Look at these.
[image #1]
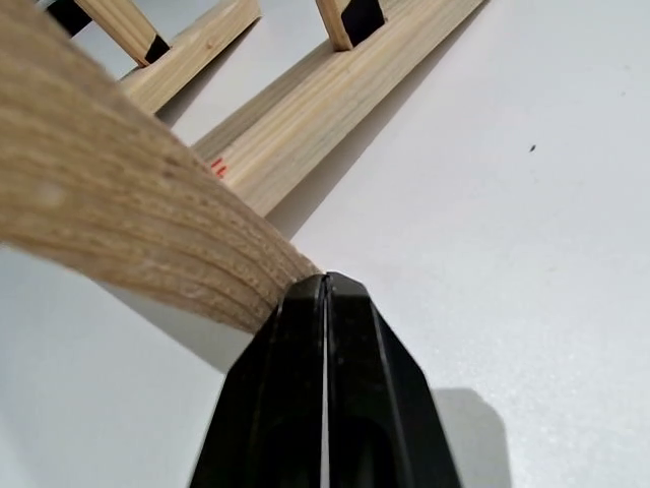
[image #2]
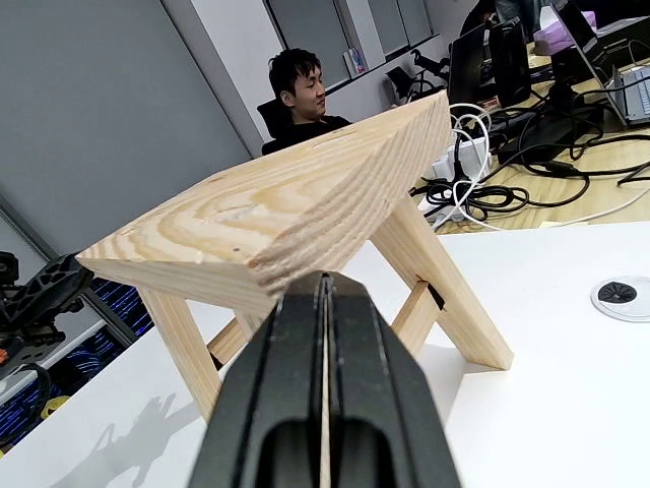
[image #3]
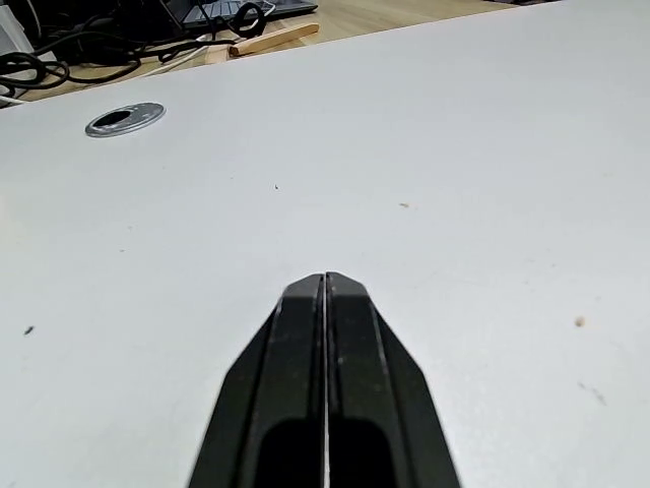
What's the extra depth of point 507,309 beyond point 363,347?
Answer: 6 centimetres
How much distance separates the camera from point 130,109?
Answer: 30 centimetres
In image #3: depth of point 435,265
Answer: 14 centimetres
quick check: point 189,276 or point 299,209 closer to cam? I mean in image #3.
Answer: point 189,276
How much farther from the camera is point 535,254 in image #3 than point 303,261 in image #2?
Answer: 3 centimetres
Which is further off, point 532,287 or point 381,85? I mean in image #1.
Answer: point 381,85
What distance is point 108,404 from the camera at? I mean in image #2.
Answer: 48 centimetres
